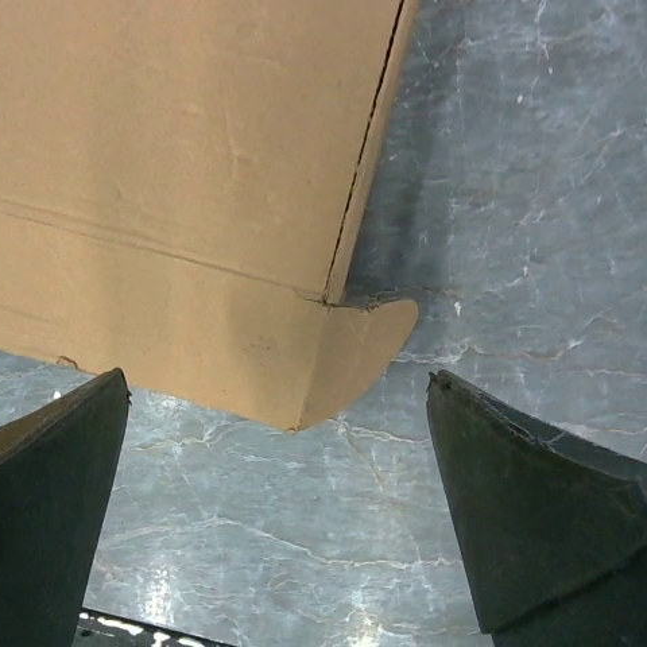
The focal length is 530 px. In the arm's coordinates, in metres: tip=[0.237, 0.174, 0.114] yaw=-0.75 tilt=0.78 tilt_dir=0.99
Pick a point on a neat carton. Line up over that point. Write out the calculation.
Neat carton: pixel (97, 185)
Where the gripper would land: (296, 355)
Offset right in the image ~ -0.072 m
Offset up in the image ~ 0.063 m
Image right, in the arm's axes = (cos(yaw), sin(yaw)) = (cos(-0.75), sin(-0.75)) = (0.732, -0.682)
Image up, in the arm's axes = (-sin(yaw), cos(yaw)) = (0.682, 0.732)
Move = offset right * image right + offset up * image up = -0.072 * (0.732, -0.682) + 0.063 * (0.682, 0.732) = (-0.010, 0.095) m
Goal = tip + move = (0.237, 0.174) + (-0.010, 0.095) = (0.227, 0.269) m
Distance to move = sqrt((-0.010)**2 + 0.095**2) = 0.096 m
Lined up before moving (within 0.02 m)? 0.096 >= 0.02, so no
